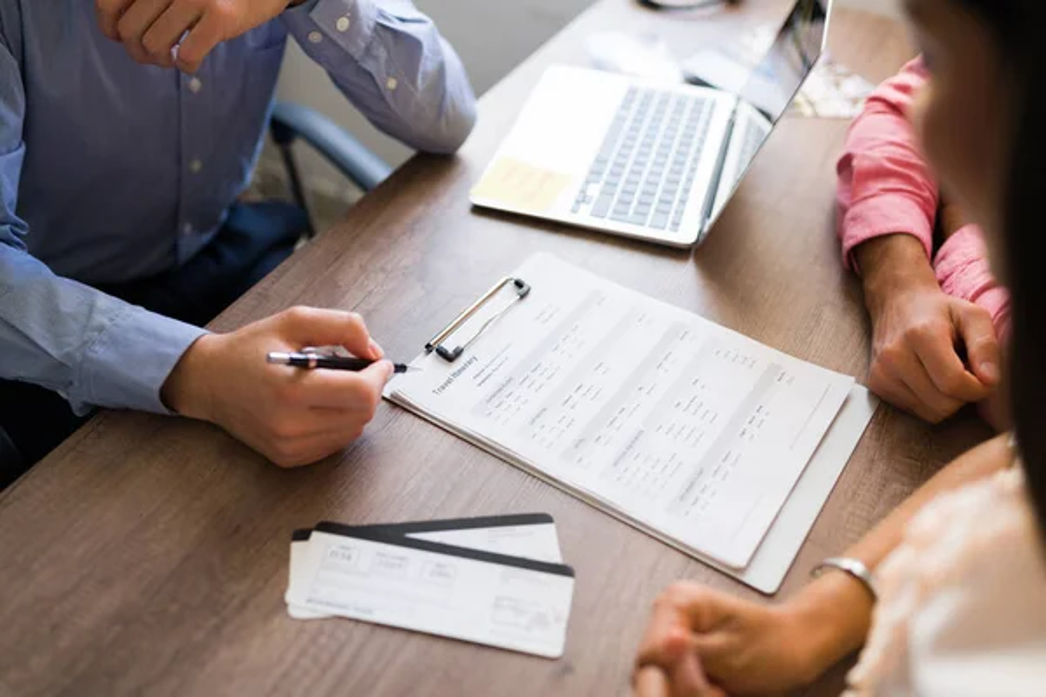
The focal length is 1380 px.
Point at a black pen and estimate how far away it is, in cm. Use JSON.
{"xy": [328, 361], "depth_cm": 88.1}
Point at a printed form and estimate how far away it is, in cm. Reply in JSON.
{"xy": [633, 408], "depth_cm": 90.1}
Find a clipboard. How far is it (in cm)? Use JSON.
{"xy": [780, 527], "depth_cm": 83.8}
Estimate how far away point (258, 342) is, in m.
0.889
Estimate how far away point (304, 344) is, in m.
0.893
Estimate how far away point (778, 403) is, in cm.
91.2
